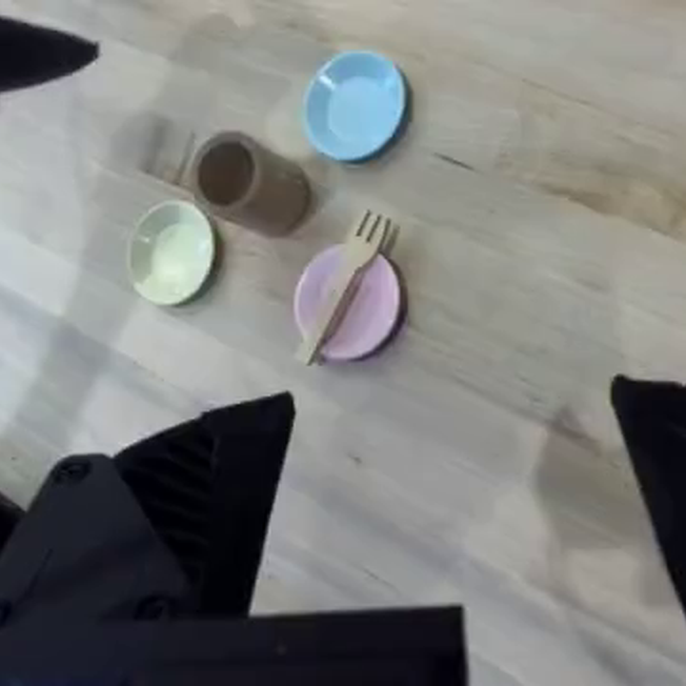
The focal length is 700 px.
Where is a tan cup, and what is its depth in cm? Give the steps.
Pixel: (250, 183)
Endpoints: (195, 161), (307, 205)
Apparent span = sqrt((307 - 195)^2 + (205 - 161)^2) = 120 px
True span: about 7.8 cm
Distance from the camera = focal length * true span / apparent span = 700 * 7.8 / 120 = 45.5 cm
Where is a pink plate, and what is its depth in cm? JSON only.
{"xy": [368, 324], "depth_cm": 46.7}
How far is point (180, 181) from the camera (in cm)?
54.1
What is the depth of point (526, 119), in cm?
45.4
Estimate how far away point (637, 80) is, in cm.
43.3
